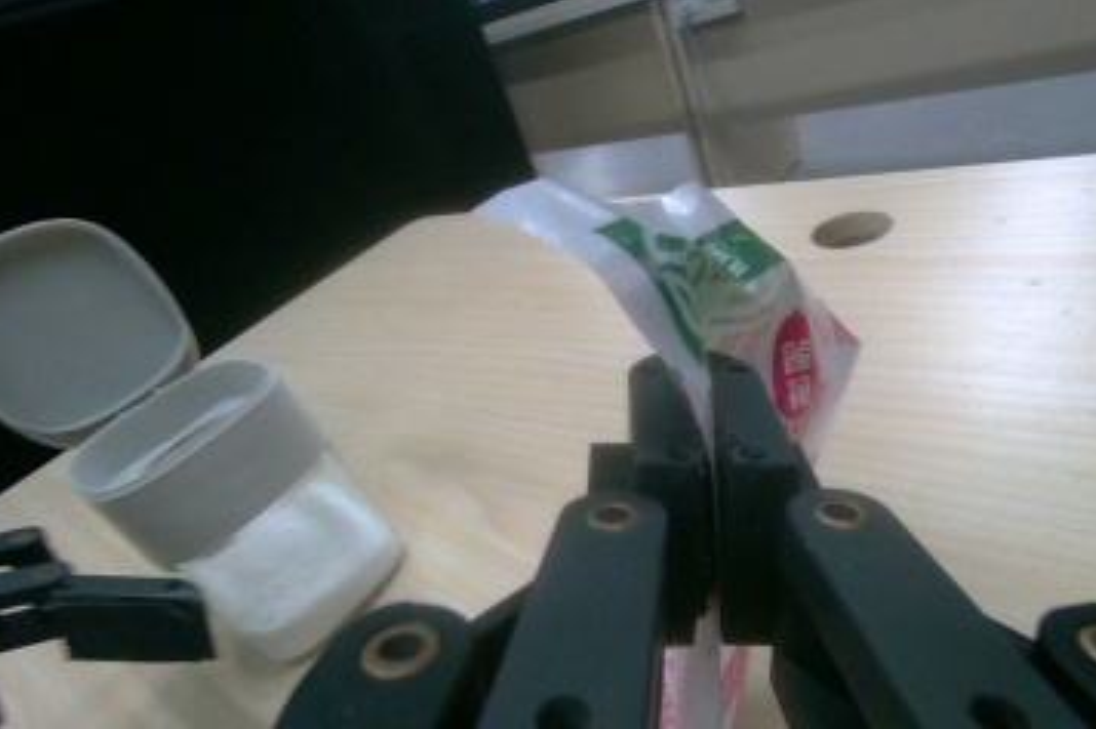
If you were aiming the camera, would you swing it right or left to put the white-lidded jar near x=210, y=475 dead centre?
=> left
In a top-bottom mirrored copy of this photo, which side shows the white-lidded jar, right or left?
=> left
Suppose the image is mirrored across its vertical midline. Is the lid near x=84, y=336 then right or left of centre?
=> right
